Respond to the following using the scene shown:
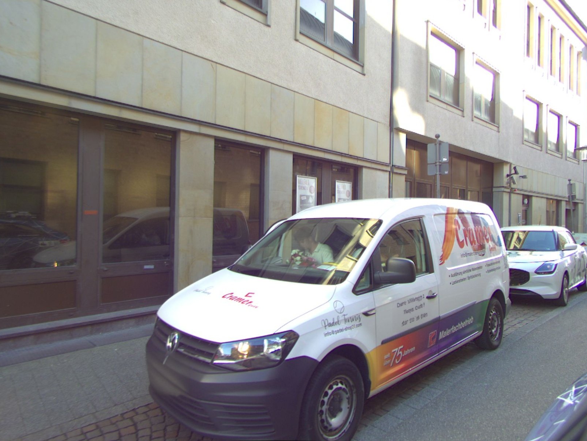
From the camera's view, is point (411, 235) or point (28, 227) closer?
point (411, 235)

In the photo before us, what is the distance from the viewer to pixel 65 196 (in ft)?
14.6

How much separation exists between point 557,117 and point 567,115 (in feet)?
3.11

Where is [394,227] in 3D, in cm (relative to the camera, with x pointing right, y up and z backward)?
(90, -6, -331)

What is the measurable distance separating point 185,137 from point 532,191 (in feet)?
54.6

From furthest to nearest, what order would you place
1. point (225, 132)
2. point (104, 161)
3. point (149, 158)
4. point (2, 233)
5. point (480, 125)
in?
point (480, 125), point (225, 132), point (149, 158), point (104, 161), point (2, 233)

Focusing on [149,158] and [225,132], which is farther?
[225,132]

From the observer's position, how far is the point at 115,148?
4871 millimetres

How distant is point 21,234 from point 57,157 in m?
0.97

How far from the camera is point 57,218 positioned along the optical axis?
450cm

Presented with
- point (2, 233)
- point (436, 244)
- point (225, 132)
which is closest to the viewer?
point (436, 244)

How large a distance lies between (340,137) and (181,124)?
12.8ft

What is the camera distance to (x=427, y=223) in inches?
140

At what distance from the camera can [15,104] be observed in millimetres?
4061

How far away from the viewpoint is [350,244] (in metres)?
3.73

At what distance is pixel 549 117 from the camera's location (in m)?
18.2

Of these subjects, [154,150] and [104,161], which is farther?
[154,150]

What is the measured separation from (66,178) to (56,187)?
0.16 m

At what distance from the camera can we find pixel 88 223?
4.62 meters

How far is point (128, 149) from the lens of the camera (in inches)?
196

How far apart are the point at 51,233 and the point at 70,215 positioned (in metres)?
0.30

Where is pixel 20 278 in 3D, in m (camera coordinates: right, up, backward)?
(-3.20, -0.66, -4.13)

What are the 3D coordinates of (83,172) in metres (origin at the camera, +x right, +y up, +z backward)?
(-2.71, 0.60, -4.58)
